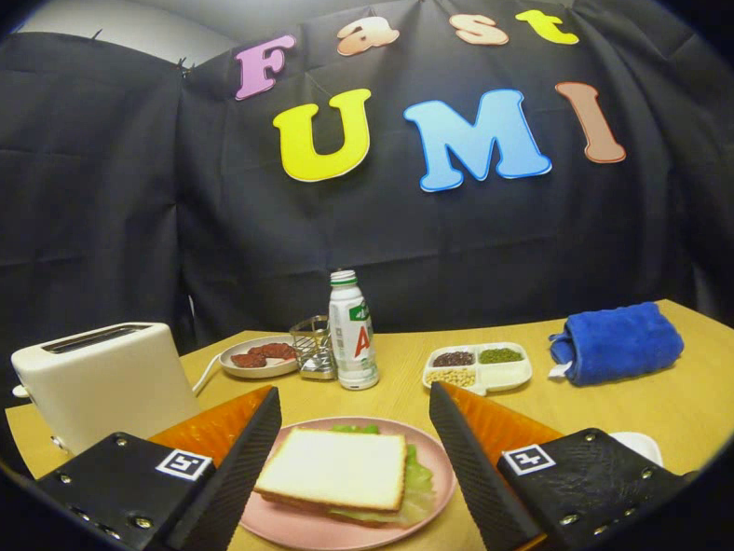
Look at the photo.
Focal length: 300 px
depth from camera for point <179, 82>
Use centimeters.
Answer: 78.1
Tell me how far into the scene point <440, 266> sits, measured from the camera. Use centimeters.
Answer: 69.8
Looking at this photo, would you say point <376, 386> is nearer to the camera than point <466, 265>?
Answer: yes
